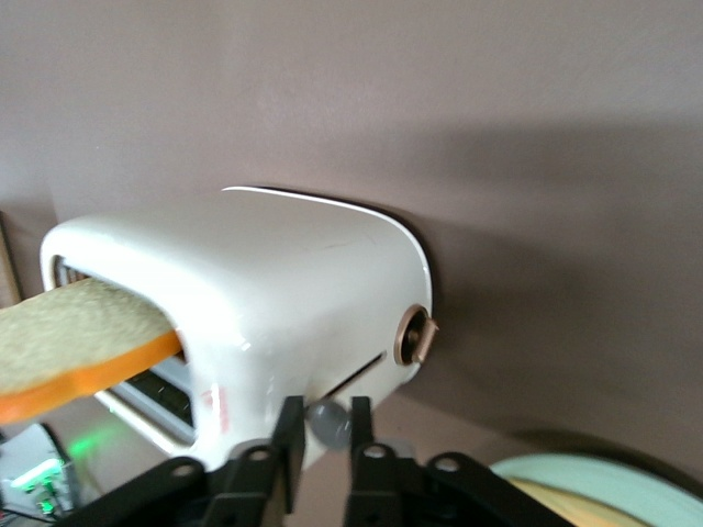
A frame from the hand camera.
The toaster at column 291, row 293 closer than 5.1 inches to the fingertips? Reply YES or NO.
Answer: YES
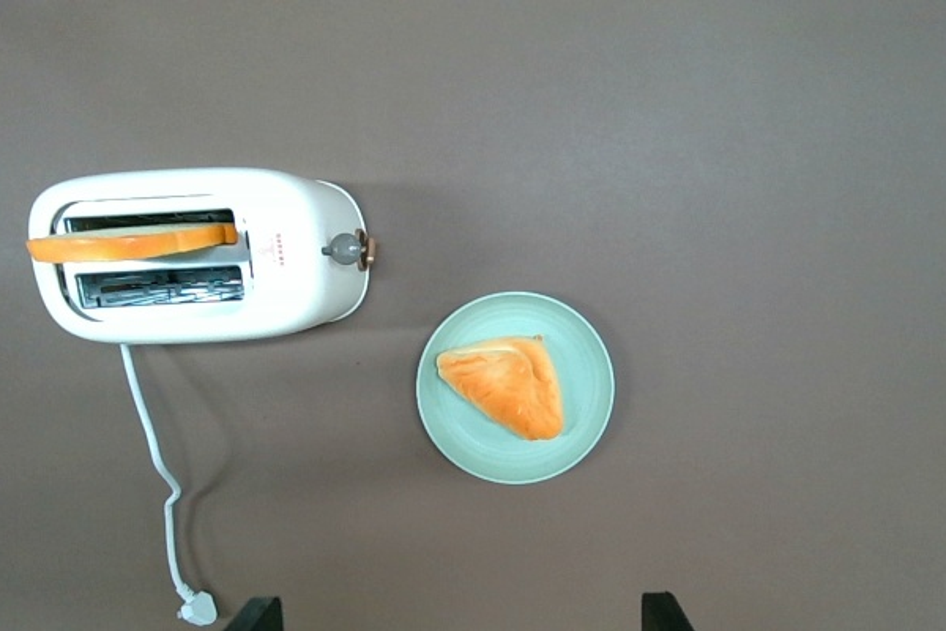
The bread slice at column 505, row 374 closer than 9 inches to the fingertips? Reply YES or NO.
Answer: NO
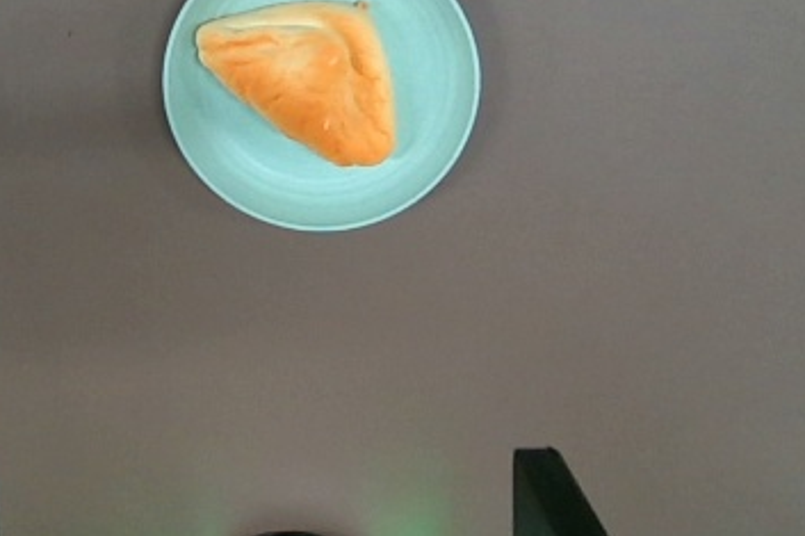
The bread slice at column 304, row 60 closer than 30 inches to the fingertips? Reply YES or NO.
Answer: YES
